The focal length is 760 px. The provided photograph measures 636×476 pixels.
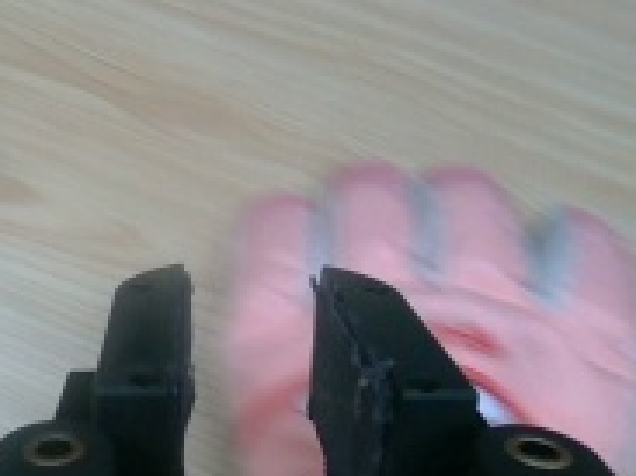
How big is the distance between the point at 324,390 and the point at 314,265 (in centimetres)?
10.0

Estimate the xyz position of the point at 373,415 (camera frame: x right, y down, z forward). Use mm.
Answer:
(6, 18, 79)

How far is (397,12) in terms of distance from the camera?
0.335m

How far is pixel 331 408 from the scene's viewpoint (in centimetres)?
9.5

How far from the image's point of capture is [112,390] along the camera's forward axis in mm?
73

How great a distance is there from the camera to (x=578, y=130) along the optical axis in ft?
1.031

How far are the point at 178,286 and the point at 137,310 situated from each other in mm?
11

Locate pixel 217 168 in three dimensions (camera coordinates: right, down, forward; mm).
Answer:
(-34, -23, 256)

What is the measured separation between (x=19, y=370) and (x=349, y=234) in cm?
9.7

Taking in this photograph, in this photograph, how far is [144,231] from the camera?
233mm

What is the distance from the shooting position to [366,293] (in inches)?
4.02

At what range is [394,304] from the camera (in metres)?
0.099

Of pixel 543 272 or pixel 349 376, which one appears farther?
pixel 543 272

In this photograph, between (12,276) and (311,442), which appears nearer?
(311,442)

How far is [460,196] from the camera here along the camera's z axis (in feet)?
0.745

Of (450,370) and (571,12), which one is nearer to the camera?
(450,370)

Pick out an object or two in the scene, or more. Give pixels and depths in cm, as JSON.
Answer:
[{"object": "pink glove", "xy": [429, 251], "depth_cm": 20.4}]

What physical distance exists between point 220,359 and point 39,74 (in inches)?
5.08
